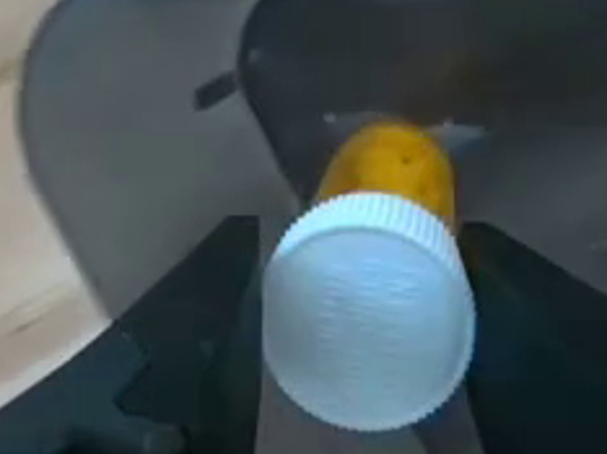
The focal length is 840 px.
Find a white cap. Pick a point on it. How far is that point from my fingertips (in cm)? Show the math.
Where the fingertips would meet: at (363, 256), depth ≈ 11.0 cm
White cap: at (367, 317), depth ≈ 9.7 cm
Forward = object depth - fingertip depth = 9.7 - 11.0 = -1.3 cm
Right of the fingertips ≈ -0.1 cm
Down from the fingertips ≈ 0.5 cm
Straight-line distance = √(forward² + right² + down²) = √((-1.3)² + (-0.1)² + 0.5²) = 1.4 cm
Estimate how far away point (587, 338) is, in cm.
7.3
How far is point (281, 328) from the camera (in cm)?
10.0
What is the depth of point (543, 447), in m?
0.08
